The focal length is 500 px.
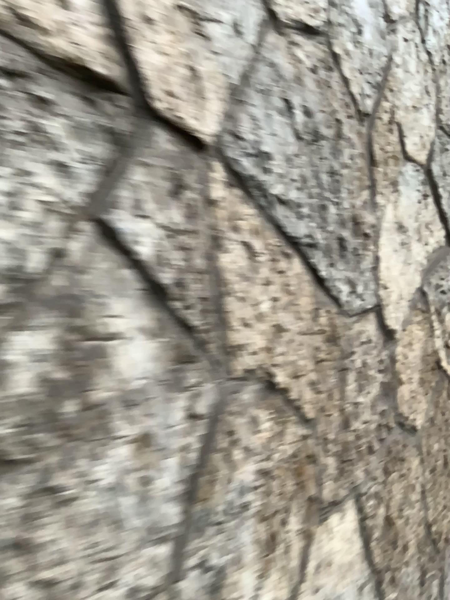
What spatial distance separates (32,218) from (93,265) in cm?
9

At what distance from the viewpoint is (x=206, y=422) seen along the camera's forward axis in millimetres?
709

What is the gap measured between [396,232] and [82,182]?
0.88 meters

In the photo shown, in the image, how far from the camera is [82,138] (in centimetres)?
59

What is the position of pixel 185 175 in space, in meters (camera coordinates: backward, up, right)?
(-0.71, 0.17, -0.05)

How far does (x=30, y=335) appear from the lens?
0.53 m

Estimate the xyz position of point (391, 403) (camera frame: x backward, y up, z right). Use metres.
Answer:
(-1.18, -0.26, 0.39)

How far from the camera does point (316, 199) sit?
0.95 meters

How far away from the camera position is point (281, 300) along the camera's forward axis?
2.81 ft

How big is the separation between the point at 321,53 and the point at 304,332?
0.56m

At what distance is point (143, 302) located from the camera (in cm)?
64

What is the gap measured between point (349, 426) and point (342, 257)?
34 cm

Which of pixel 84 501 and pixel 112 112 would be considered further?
pixel 112 112

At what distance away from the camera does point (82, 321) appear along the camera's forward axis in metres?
0.58

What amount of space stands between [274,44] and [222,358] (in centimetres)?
56

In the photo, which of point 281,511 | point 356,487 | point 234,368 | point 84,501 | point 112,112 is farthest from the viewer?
point 356,487

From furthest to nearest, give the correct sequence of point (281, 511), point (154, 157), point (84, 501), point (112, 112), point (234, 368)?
point (281, 511) → point (234, 368) → point (154, 157) → point (112, 112) → point (84, 501)

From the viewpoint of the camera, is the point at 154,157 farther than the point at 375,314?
No

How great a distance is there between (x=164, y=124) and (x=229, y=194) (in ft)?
0.50

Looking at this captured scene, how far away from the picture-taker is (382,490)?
44.4 inches

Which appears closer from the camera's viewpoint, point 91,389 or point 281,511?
point 91,389

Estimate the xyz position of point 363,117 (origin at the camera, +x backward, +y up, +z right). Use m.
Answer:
(-1.12, 0.39, 0.31)

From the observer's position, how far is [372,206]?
1135mm
